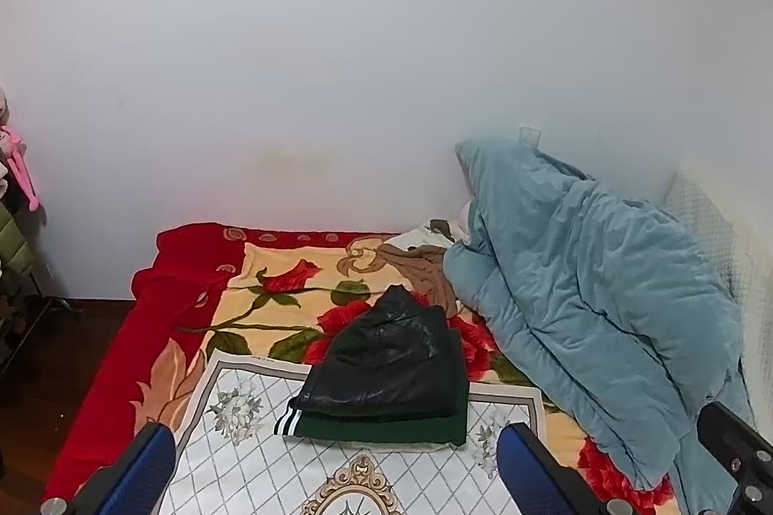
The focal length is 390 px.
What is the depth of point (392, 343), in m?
0.772
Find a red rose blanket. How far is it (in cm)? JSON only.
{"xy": [95, 426], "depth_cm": 83.0}
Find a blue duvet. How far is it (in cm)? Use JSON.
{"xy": [579, 298], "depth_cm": 85.5}
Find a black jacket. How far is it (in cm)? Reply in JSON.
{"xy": [388, 359], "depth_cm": 76.1}
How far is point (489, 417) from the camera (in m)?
0.862
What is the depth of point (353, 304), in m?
1.170
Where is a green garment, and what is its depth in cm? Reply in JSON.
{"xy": [382, 426], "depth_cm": 74.7}
